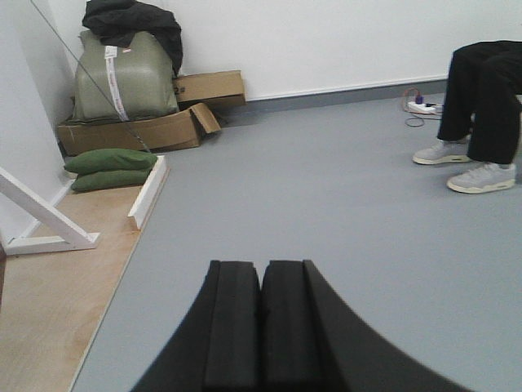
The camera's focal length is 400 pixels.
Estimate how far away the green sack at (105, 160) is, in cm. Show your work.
Physical size ≈ 47.7 cm
Opposite edges: (65, 164), (156, 156)
Size in the image = √((156 − 65)² + (164 − 156)²) = 91 px
Distance from the camera = focal length × physical size / size in the image = 400 × 47.7 / 91 = 209.7 cm
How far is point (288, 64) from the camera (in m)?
2.969
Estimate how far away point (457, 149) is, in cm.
205.7
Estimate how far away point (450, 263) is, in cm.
143.5
